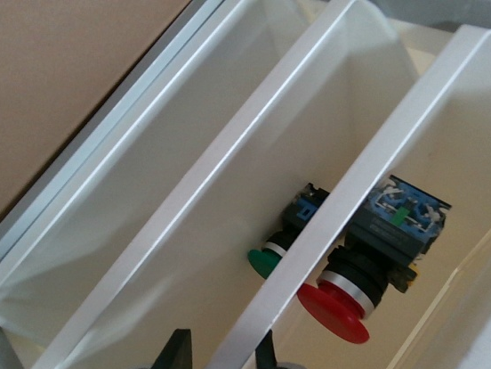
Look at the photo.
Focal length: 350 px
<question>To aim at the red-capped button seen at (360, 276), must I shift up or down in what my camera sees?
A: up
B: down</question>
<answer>A</answer>
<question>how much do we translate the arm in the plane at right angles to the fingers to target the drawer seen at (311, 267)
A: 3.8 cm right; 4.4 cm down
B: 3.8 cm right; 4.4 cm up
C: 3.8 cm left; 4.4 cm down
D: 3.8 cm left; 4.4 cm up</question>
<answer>B</answer>
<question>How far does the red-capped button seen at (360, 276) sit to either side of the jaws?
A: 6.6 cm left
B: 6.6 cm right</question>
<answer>B</answer>
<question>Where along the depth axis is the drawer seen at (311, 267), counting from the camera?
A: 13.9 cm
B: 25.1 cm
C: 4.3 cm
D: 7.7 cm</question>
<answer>A</answer>
